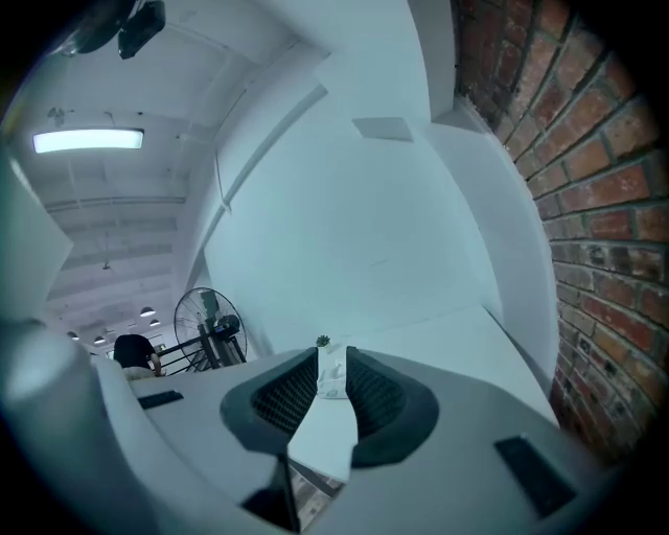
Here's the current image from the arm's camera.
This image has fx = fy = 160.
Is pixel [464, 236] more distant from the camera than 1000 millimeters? no
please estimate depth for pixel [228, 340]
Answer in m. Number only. 1.037
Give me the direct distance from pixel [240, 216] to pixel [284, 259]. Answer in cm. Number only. 63.1
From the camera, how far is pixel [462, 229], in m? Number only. 0.469
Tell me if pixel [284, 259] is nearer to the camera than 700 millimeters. no
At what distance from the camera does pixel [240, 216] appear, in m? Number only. 1.151
